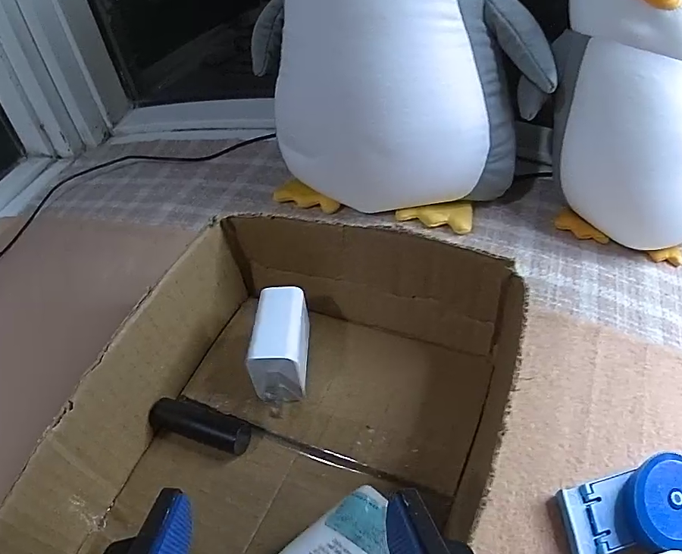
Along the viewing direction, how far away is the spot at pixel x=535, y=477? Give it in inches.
7.6
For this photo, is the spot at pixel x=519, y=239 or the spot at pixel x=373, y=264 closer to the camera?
spot at pixel x=373, y=264
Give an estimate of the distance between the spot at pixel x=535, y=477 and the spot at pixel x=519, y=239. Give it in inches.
6.9
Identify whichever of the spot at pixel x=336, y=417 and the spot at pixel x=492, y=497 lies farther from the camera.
spot at pixel x=336, y=417
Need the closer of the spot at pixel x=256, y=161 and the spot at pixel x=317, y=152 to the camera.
spot at pixel x=317, y=152
